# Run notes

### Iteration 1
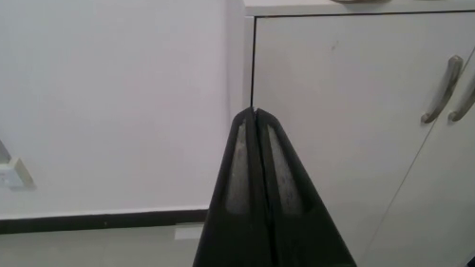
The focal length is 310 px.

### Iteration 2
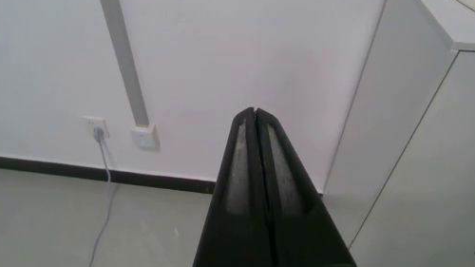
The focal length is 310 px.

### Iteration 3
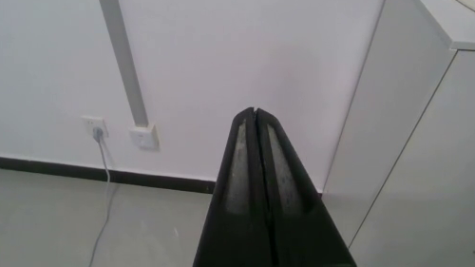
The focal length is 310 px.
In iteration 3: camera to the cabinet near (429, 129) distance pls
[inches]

I'd estimate 16.3 inches.

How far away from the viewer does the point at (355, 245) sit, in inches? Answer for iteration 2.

25.2 inches, roughly.

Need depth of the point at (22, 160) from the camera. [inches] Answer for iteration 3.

It's 36.1 inches away.

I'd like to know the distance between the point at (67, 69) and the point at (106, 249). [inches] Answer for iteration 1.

roughly 18.4 inches

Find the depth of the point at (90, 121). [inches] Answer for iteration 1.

Maybe 23.8 inches.

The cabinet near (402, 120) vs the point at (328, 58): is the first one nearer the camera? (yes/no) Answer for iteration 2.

yes

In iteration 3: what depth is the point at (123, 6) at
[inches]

That's 23.0 inches.

